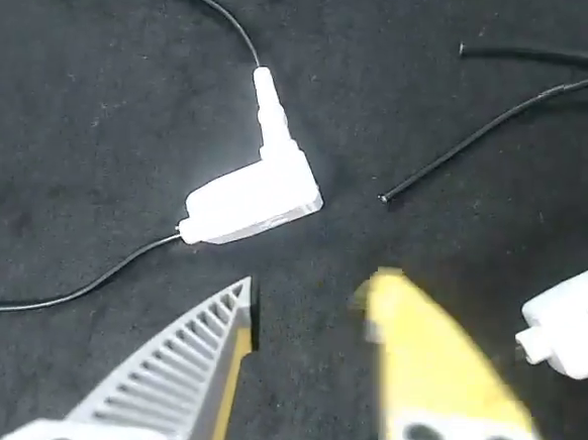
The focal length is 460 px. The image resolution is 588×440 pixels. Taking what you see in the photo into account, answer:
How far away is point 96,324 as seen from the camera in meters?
0.22

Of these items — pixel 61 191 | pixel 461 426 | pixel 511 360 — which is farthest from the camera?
pixel 61 191

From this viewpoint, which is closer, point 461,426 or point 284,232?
point 461,426

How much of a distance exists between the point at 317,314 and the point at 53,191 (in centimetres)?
15.8

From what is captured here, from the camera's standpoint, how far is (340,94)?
0.719ft

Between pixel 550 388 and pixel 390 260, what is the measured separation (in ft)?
0.26

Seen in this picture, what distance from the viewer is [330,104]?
8.64 inches

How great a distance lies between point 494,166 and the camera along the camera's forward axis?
198 mm

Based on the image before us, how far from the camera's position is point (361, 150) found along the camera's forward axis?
0.21 m

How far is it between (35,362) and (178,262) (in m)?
0.09

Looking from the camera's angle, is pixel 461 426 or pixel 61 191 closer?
pixel 461 426

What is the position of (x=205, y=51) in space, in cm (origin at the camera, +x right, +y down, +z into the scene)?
(-4.7, -8.9, 24.2)

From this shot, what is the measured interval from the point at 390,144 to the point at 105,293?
0.15m

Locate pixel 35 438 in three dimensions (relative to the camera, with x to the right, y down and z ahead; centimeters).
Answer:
(-4.1, 3.4, 7.1)

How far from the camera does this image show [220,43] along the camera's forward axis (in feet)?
0.79

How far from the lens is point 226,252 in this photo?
0.703ft

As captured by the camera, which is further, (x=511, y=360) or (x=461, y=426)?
(x=511, y=360)

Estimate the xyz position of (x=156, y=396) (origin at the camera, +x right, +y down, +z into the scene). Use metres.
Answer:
(-0.027, 0.034, 0.088)

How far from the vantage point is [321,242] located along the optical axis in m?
0.21

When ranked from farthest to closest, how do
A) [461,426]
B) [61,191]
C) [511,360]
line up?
1. [61,191]
2. [511,360]
3. [461,426]

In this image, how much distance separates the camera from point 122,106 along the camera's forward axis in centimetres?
24.8

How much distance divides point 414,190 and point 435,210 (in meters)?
0.01

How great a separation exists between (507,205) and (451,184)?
2.4cm
